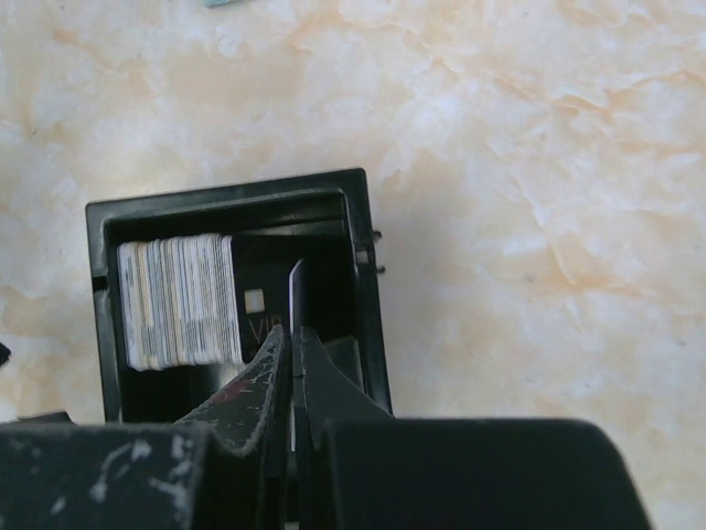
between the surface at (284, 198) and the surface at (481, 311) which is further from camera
the surface at (481, 311)
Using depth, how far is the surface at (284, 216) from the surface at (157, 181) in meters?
approx. 0.114 meters
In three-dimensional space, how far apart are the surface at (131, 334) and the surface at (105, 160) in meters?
approx. 0.129 meters
